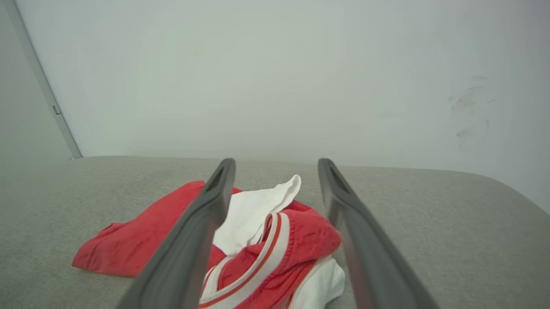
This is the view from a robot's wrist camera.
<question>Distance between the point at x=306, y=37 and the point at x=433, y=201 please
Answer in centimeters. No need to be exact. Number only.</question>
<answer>46</answer>
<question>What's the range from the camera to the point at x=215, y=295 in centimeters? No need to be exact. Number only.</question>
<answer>17</answer>
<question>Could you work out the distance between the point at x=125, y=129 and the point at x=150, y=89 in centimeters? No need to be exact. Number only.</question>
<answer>21</answer>
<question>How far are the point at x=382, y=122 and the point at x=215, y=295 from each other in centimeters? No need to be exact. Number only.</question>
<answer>58</answer>
